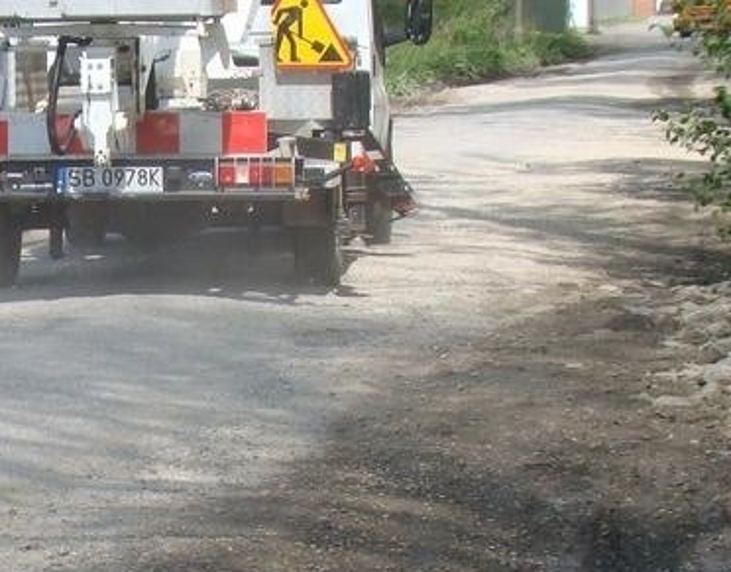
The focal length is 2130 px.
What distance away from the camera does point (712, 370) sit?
10.0 m

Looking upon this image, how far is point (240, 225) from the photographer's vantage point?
12987mm

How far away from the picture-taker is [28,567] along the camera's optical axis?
6.58m

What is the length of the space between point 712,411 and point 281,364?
6.88 feet

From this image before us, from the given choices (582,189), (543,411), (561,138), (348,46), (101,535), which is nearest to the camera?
(101,535)

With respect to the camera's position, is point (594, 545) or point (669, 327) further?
point (669, 327)

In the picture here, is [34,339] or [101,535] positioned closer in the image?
[101,535]

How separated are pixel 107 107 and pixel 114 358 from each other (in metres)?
2.05

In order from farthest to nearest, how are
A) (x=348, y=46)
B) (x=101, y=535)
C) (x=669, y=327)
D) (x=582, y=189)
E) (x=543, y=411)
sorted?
(x=582, y=189) > (x=348, y=46) > (x=669, y=327) > (x=543, y=411) > (x=101, y=535)

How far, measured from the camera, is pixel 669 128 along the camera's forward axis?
13256mm

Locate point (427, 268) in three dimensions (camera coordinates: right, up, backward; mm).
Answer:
(400, 114, -13849)

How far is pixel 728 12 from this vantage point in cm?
1275

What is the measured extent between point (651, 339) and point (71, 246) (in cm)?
485

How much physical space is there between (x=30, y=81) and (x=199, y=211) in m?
1.39

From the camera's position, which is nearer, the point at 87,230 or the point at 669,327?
the point at 669,327

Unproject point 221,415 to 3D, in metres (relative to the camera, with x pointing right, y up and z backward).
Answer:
(-0.61, -0.54, -8.92)

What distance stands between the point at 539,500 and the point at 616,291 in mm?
5378

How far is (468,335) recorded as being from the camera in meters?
11.2

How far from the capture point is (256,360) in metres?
10.2

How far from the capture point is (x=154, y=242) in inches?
566

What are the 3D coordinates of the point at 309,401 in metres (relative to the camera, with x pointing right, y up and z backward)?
(-0.24, -0.51, -9.28)

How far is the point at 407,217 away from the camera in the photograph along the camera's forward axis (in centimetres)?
1698

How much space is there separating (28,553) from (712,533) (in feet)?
7.82
